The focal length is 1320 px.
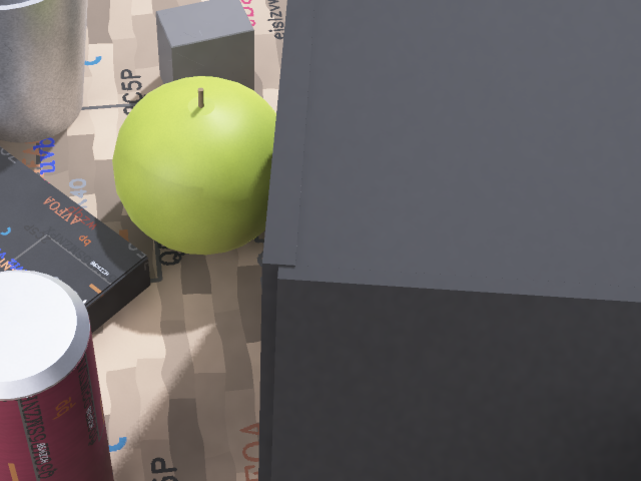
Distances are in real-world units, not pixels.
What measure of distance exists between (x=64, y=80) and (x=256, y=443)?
0.211 metres

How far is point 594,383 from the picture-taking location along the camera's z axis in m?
0.302

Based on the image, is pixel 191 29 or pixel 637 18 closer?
pixel 637 18

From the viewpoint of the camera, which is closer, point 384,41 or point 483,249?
point 483,249

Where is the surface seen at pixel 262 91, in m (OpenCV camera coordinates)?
(-0.031, -0.079, 0.703)

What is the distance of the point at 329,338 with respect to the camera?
293 mm

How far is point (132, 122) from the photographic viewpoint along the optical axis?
0.593 m

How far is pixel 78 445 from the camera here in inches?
18.21

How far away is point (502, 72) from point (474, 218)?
48 mm

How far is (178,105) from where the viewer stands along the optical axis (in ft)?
1.922

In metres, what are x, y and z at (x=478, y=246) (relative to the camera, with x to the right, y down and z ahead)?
(0.034, 0.001, 0.286)

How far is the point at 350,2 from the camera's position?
1.100ft

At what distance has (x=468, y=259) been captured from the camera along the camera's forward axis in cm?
28.3

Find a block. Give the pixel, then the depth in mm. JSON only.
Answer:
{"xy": [206, 42], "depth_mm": 662}

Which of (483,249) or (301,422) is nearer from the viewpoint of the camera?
(483,249)

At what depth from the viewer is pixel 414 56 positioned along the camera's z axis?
1.061 ft

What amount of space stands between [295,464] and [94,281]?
274 millimetres

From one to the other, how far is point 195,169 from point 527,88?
276 mm
